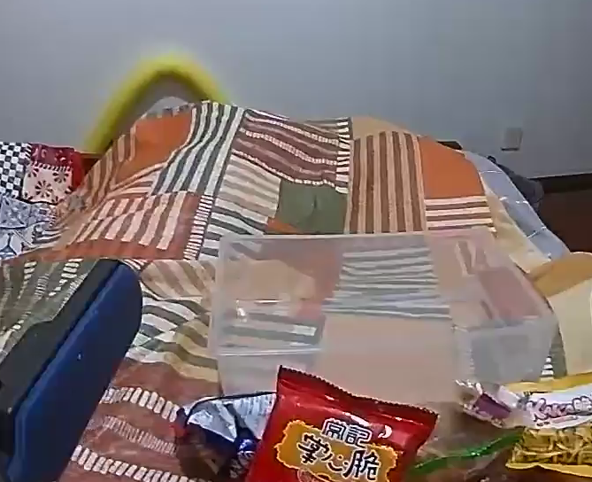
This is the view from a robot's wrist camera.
i need the depth for the spot at <457, 374>
Report lengths in cm. Tell me briefly. 39.3cm.
Checking: how far is the spot at <354, 112> from my camera right now in cm? Tell me briefly. Close to 178.8cm.
For the spot at <375, 209> and the spot at <338, 368>, which is farther from the camera? Tell me briefly. The farther one is the spot at <375, 209>.
